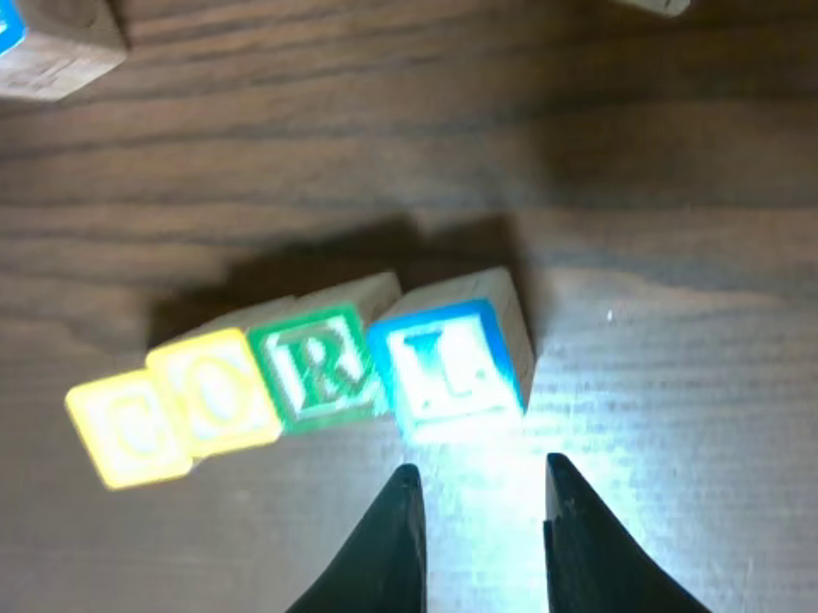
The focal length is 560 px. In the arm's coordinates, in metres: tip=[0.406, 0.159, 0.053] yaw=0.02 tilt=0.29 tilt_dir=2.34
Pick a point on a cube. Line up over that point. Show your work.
Cube: pixel (450, 348)
Spot straight below the gripper: (494, 427)
Offset right in the picture ≈ -0.010 m
Offset up in the picture ≈ 0.018 m
Picture right, in the arm's axes = (cos(yaw), sin(yaw)) = (cos(0.02), sin(0.02)) = (1.000, 0.020)
Picture up, in the arm's axes = (-sin(yaw), cos(yaw)) = (-0.020, 1.000)
Move = offset right × picture right + offset up × picture up = -0.010 × (1.000, 0.020) + 0.018 × (-0.020, 1.000) = (-0.010, 0.018) m
Goal = tip + move = (0.406, 0.159) + (-0.010, 0.018) = (0.396, 0.177) m
Distance to move = √((-0.010)² + 0.018²) = 0.021 m
Lined up before the move (within 0.02 m)? 0.021 ≥ 0.02, so no
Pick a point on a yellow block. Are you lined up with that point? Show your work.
Yellow block: pixel (205, 366)
Spot straight below the gripper: (494, 427)
Offset right in the picture ≈ -0.072 m
Offset up in the picture ≈ 0.009 m
Picture right, in the arm's axes = (cos(yaw), sin(yaw)) = (cos(0.02), sin(0.02)) = (1.000, 0.020)
Picture up, in the arm's axes = (-sin(yaw), cos(yaw)) = (-0.020, 1.000)
Move = offset right × picture right + offset up × picture up = -0.072 × (1.000, 0.020) + 0.009 × (-0.020, 1.000) = (-0.072, 0.008) m
Goal = tip + move = (0.406, 0.159) + (-0.072, 0.008) = (0.334, 0.167) m
Distance to move = √((-0.072)² + 0.008²) = 0.072 m
Lined up (within 0.02 m)? 0.072 ≥ 0.02, so no
